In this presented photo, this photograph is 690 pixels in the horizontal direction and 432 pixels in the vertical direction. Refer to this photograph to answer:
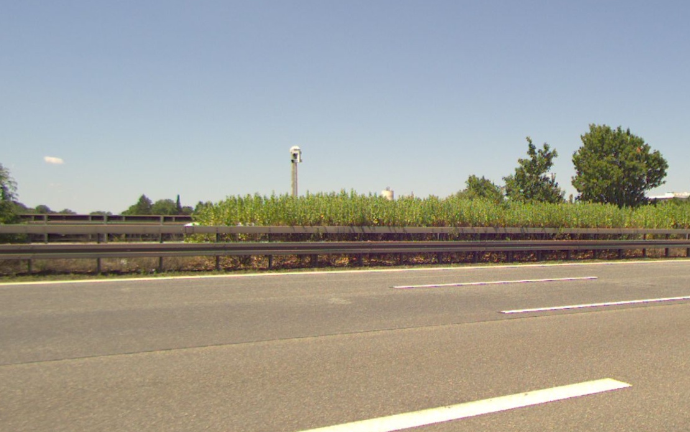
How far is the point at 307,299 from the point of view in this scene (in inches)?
411

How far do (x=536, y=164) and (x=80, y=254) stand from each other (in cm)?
4076

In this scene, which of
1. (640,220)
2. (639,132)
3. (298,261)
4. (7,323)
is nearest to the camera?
(7,323)

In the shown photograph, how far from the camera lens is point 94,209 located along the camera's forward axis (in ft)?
58.1

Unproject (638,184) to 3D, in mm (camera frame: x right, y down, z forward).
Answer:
(26854, -2774, 52809)

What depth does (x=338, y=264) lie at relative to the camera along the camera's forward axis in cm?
1686

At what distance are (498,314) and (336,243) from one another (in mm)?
8642

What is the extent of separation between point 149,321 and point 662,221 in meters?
21.1

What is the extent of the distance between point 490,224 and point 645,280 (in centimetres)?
672

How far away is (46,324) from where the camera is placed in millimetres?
8455

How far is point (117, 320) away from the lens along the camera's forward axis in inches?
345

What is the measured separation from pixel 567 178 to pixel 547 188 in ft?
19.6

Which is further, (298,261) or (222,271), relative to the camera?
(298,261)

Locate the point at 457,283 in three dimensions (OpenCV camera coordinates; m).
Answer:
(2.38, 1.36, 12.71)

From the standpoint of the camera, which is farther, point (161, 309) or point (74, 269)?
point (74, 269)

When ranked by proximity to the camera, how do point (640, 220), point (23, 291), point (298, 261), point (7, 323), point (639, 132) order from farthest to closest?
point (639, 132), point (640, 220), point (298, 261), point (23, 291), point (7, 323)

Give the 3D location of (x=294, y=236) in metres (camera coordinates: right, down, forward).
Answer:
(-1.44, 0.60, 18.63)

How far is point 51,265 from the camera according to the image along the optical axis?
15164 millimetres

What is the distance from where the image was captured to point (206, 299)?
34.8 feet

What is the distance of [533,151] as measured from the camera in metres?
49.2

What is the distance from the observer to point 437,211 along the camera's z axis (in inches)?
753

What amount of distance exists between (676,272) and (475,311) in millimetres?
9171

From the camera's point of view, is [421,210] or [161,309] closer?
[161,309]
